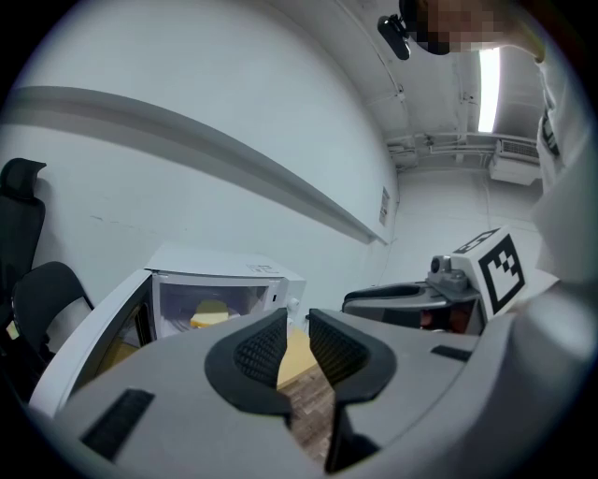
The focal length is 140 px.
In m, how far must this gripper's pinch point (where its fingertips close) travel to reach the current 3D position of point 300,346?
0.49

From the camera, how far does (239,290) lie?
1.806 ft

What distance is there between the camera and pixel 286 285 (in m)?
0.42

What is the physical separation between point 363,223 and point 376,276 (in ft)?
4.75

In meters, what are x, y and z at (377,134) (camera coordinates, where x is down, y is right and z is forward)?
(-1.656, 1.244, 1.749)

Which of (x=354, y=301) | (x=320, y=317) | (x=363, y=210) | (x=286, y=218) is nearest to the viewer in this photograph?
(x=320, y=317)

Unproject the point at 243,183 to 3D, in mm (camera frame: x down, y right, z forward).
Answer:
(-324, -323, 762)

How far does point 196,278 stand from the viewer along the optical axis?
270 millimetres

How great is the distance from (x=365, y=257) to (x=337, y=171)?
5.028 ft

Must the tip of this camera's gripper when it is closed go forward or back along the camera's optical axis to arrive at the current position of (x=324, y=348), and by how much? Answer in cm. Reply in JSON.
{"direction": "back", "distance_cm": 2.5}

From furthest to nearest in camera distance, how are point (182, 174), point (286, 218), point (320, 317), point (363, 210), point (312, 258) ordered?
point (363, 210) > point (312, 258) > point (286, 218) > point (182, 174) > point (320, 317)

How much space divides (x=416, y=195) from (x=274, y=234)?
10.092 ft

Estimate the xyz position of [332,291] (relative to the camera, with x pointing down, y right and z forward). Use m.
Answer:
(0.610, 0.390, 1.573)

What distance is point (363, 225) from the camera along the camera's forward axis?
163.4 cm

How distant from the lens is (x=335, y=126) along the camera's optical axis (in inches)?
40.58

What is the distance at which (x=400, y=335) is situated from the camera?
0.06 metres

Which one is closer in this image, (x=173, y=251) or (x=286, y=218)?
(x=173, y=251)

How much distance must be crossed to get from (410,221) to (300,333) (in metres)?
2.98

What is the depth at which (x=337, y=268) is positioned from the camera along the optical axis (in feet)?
5.16

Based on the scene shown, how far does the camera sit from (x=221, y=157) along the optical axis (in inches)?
25.71

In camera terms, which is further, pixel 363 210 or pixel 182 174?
pixel 363 210

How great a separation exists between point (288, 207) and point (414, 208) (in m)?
2.80

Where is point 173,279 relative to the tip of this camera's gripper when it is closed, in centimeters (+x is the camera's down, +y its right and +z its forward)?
(3.1, -27.5, 12.6)

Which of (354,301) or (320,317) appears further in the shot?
(354,301)

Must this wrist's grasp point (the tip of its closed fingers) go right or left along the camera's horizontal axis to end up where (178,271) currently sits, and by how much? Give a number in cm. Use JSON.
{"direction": "left", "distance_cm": 26.3}

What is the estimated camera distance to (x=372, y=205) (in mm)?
1680

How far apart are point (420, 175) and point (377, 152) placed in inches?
60.93
